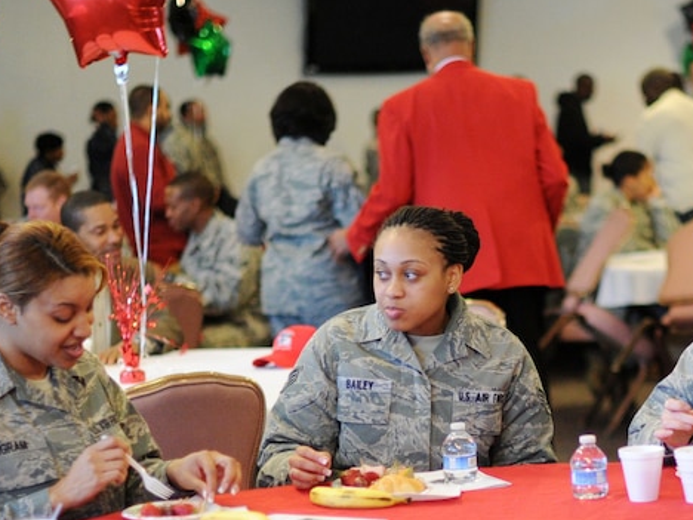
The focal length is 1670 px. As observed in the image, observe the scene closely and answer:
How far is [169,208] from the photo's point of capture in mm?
7365

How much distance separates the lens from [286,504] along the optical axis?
2.91m

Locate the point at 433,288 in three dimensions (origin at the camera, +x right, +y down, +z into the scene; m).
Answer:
(0.18, 0.06, 3.43)

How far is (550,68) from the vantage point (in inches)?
563

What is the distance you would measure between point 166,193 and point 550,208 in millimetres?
2044

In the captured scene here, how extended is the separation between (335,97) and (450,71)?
26.9 ft

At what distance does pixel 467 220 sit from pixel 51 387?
40.5 inches

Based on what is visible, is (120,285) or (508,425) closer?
(508,425)

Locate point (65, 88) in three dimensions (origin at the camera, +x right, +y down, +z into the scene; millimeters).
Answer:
(-2304, -1417, 14018)

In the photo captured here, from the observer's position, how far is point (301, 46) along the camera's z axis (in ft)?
46.1

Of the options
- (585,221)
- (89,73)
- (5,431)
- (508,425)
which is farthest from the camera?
(89,73)

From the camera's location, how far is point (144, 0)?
16.1 feet

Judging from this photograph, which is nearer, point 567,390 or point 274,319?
point 274,319

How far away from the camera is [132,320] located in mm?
4744

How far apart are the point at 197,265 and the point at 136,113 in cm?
211

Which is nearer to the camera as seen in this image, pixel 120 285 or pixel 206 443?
pixel 206 443

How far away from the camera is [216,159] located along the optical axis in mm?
13633

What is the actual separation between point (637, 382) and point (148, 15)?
3.67 meters

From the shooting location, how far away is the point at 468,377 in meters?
3.42

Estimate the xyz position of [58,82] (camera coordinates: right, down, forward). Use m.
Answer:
(-2.36, -1.46, 13.99)

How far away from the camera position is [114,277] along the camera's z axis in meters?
4.81

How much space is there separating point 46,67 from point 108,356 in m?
9.38

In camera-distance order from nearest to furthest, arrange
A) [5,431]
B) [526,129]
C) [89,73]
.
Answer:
[5,431]
[526,129]
[89,73]
